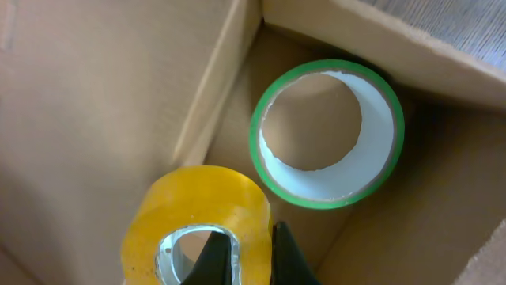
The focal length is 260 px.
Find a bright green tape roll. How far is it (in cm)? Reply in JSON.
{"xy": [330, 187], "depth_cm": 17.9}
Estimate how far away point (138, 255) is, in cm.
8.4
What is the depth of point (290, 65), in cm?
18.7
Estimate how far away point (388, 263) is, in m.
0.149
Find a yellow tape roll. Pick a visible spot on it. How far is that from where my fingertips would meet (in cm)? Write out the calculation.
Where the fingertips would meet: pixel (250, 234), depth ~ 9.5 cm
Yellow tape roll: pixel (204, 195), depth ~ 8.2 cm
Forward = object depth - fingertip depth = 8.2 - 9.5 = -1.3 cm
Right of the fingertips ~ -1.5 cm
Down from the fingertips ~ -1.7 cm
Distance = sqrt(forward**2 + right**2 + down**2) = sqrt((-1.3)**2 + (-1.5)**2 + (-1.7)**2) = 2.6 cm
